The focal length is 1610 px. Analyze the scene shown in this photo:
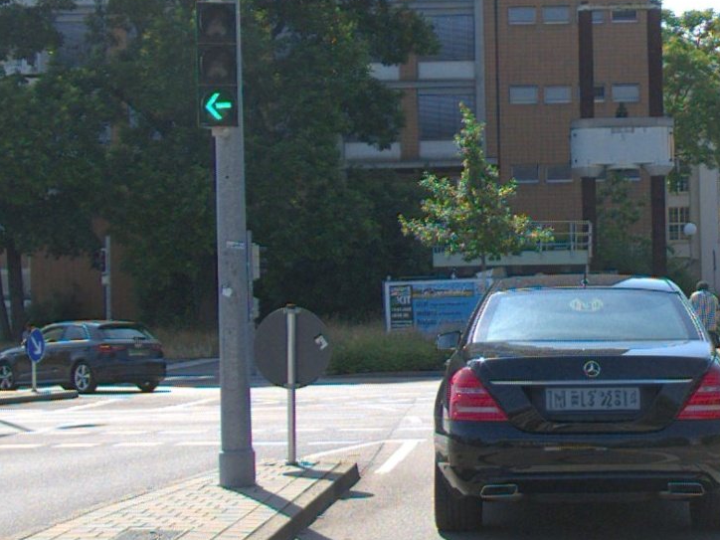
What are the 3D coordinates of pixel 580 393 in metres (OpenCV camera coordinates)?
(1.18, 0.63, 8.60)

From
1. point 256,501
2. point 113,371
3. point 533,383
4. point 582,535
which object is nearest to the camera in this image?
point 533,383

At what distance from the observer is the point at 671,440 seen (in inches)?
334

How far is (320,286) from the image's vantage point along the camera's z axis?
57.0 meters

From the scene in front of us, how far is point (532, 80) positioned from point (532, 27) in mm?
2409

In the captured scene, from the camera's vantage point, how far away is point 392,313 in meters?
49.2

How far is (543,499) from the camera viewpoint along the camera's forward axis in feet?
29.1

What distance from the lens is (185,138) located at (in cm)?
5111

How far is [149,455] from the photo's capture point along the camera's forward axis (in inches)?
605

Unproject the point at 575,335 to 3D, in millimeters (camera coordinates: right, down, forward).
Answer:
(1207, 353, 9004)

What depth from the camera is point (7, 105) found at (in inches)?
1877

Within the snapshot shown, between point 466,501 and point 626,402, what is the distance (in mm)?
1176

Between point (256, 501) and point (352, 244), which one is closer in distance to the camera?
point (256, 501)

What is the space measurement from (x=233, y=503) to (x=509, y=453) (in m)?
2.48

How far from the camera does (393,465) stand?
13.5 meters

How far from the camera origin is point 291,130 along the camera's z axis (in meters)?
52.6

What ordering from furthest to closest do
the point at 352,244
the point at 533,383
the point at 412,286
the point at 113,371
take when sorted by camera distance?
the point at 352,244 > the point at 412,286 > the point at 113,371 > the point at 533,383

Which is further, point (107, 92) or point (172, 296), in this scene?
point (172, 296)

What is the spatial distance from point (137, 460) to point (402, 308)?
1354 inches

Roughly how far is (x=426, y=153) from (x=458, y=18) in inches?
251

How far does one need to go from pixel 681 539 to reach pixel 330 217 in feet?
139

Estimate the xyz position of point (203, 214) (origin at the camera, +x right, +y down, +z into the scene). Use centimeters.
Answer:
(-457, -158, 4872)

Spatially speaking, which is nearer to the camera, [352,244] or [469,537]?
[469,537]
